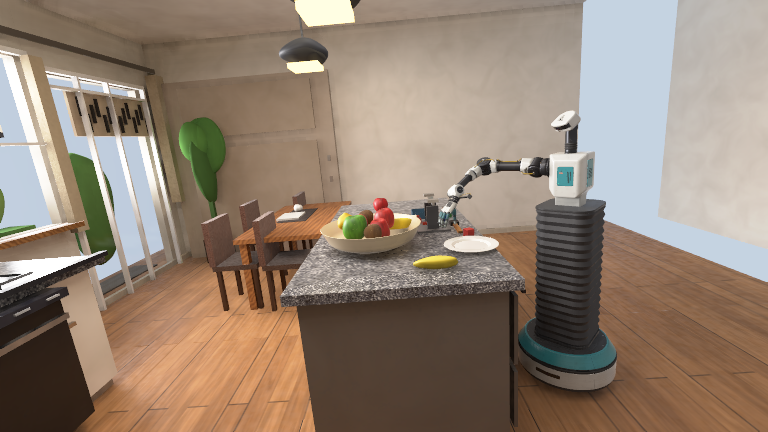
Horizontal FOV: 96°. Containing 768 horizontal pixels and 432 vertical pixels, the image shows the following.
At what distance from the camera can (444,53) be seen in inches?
188.17

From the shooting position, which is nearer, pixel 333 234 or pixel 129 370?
pixel 333 234

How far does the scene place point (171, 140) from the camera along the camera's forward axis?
493.7cm

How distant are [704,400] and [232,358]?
305.3 cm

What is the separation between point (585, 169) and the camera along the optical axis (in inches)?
74.85

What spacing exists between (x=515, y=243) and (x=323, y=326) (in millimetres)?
3808

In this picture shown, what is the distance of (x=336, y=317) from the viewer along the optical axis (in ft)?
5.191

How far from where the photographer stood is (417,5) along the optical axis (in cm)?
421.7

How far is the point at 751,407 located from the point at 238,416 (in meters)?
2.864

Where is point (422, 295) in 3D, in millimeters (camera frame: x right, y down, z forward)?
(167, 344, 1499)

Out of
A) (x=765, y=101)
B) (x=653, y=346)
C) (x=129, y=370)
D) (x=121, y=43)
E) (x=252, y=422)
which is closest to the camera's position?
(x=252, y=422)

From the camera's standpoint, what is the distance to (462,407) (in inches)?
66.16

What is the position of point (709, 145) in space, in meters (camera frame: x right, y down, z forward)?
(4.212, -0.912, 4.478)

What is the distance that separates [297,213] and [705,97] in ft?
17.811

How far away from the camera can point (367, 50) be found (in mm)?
4783

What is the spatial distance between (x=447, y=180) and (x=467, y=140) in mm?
642

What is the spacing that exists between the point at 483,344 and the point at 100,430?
2.317m

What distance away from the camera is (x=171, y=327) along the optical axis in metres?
3.248

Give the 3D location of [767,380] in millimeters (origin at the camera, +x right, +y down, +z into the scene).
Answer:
(2245, 963, 2026)

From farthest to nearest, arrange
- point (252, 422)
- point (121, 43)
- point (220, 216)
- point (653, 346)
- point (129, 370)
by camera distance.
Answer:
1. point (121, 43)
2. point (220, 216)
3. point (129, 370)
4. point (653, 346)
5. point (252, 422)

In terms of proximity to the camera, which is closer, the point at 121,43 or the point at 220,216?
the point at 220,216

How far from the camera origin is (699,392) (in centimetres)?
198.1

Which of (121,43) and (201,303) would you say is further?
(121,43)
